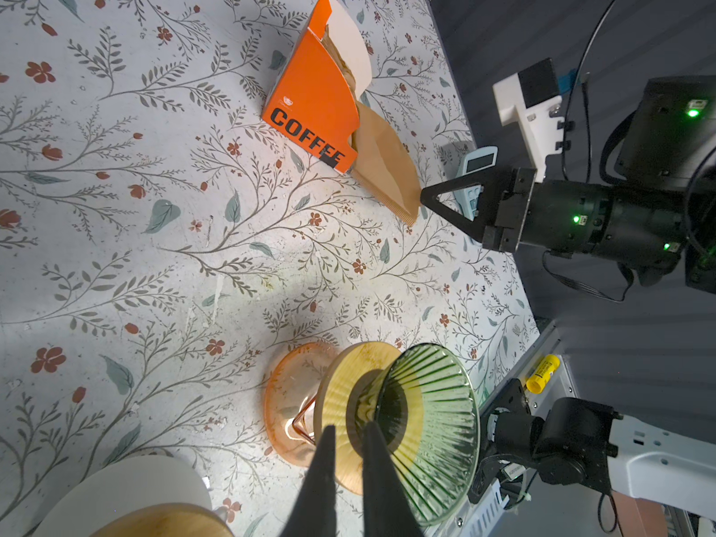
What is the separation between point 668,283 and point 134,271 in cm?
73.9

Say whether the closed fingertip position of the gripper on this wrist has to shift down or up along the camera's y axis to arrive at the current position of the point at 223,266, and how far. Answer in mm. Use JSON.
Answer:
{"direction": "up", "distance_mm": 52}

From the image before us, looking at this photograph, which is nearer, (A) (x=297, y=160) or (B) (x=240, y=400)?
(B) (x=240, y=400)

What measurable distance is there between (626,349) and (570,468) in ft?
1.137

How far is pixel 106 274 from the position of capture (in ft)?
0.735

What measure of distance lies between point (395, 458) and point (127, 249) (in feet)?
0.836

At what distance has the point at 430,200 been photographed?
31.8 centimetres

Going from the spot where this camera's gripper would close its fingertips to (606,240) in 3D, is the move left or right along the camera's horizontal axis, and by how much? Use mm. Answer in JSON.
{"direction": "right", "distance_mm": 201}

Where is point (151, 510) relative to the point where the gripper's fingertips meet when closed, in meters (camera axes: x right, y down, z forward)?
(-0.099, 0.061, 0.053)

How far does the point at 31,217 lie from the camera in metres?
0.205

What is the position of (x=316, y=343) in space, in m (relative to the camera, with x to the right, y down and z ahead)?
(-0.043, 0.071, 0.304)

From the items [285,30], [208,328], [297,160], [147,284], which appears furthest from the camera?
[285,30]

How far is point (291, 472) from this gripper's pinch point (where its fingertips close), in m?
0.232

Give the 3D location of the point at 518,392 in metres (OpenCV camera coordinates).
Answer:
(0.267, 0.193, 0.511)

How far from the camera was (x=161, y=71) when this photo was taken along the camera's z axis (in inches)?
10.81

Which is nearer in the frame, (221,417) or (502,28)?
(221,417)

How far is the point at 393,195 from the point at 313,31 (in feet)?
0.499

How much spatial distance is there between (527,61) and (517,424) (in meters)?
0.584

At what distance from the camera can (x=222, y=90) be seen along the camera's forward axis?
30.7 centimetres

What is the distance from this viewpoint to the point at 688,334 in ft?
1.669

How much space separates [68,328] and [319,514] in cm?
24.3

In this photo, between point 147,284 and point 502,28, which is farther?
point 502,28

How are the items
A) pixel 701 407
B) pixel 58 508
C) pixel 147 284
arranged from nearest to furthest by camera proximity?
1. pixel 58 508
2. pixel 147 284
3. pixel 701 407

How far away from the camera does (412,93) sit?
1.658ft

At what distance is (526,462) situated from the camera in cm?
40.4

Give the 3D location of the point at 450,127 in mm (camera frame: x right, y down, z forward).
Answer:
(168, -240, 557)

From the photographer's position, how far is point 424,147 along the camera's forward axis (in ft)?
1.634
